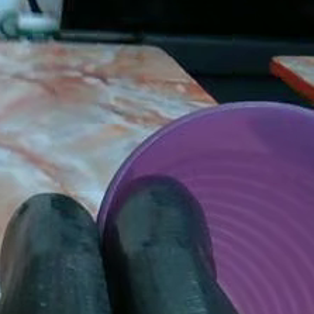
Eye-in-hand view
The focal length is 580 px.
The image puts the surface at x=38, y=141 at a depth of 54 centimetres.
Behind the surface at x=91, y=114, at a greater camera distance, sits the surface at x=107, y=76, by 12 centimetres.
The extra depth of the surface at x=127, y=55 over the surface at x=290, y=110 is 71 centimetres.
From the viewpoint of this photo, the surface at x=297, y=176 is 13 centimetres away.
The surface at x=303, y=61 appears at a camera distance of 96 centimetres.
